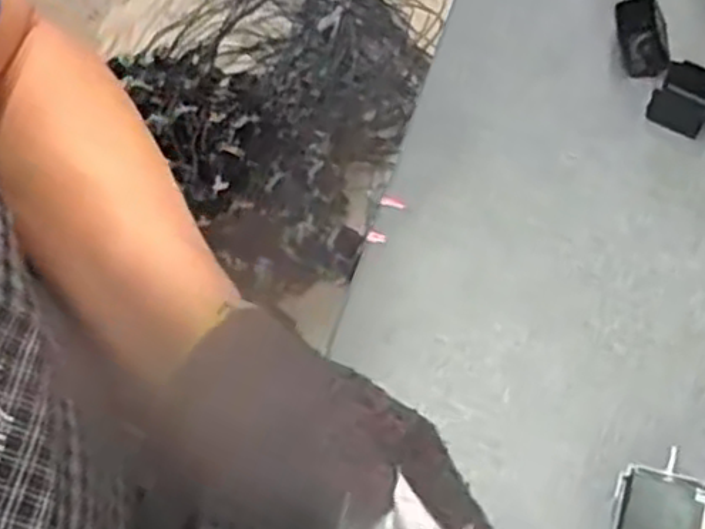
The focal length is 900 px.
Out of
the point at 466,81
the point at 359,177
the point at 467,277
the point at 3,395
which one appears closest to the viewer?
the point at 3,395

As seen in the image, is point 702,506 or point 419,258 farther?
point 419,258

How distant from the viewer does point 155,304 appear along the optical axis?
40.8cm

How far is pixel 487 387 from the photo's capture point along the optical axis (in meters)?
0.505

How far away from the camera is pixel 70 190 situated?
41.6 cm

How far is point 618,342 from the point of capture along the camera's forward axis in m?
0.508

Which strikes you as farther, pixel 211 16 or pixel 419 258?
pixel 211 16

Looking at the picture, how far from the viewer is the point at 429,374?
1.674 ft

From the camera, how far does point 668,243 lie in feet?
1.755

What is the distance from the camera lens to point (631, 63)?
23.26 inches

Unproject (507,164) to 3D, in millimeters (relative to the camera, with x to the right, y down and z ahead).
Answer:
(100, -64, 571)

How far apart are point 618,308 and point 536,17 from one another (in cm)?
22.8

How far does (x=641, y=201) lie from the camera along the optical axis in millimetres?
549

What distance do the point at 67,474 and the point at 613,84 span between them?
425 mm

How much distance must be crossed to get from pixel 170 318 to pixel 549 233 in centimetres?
25.1

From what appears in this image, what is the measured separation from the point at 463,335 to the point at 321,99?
2.961 ft

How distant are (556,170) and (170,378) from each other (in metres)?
0.290

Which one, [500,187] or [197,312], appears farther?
[500,187]

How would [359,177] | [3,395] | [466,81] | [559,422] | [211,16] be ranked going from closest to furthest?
[3,395], [559,422], [466,81], [211,16], [359,177]

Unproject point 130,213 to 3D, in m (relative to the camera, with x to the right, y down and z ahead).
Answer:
(-0.102, -0.024, 0.417)

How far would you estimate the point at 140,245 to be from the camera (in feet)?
1.358

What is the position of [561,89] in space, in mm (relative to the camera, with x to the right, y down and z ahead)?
(140, -117, 591)

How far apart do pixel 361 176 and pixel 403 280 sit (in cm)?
91.5
